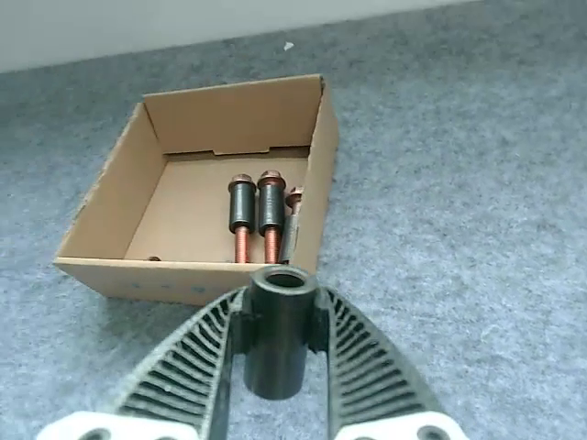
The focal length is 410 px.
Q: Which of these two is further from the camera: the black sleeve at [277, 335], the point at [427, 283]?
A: point at [427, 283]
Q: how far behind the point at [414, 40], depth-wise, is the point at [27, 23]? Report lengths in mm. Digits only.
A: 127
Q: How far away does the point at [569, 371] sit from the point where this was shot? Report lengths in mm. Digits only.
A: 192
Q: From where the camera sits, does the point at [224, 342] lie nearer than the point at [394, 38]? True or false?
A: True.
